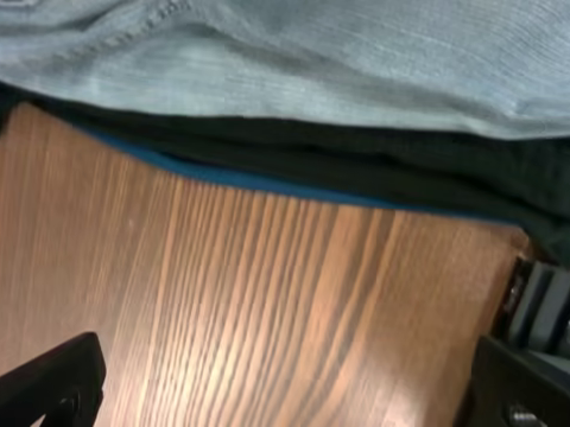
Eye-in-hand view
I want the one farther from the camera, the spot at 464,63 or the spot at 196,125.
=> the spot at 196,125
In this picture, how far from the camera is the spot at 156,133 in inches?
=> 9.1 inches
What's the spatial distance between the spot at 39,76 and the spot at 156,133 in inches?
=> 2.5 inches
